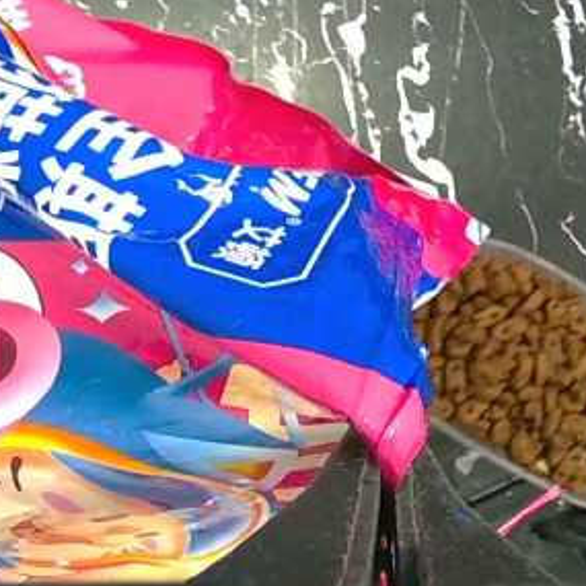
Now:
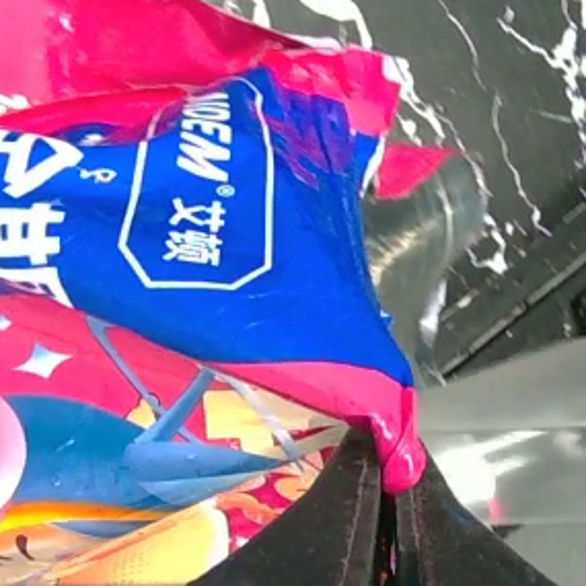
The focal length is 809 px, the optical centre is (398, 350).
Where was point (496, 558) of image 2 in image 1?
on the gripper
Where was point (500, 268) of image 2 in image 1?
hidden
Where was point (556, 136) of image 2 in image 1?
out of view
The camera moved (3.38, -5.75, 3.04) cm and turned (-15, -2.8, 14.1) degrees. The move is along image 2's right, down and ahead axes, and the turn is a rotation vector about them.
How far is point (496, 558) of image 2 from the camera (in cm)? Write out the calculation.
Same point in image 1: it moves with the camera, so can't triangulate
Depth ≈ 8.9 cm
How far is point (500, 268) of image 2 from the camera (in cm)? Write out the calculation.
Same point in image 1: hidden, so can't triangulate
Depth ≈ 47.8 cm
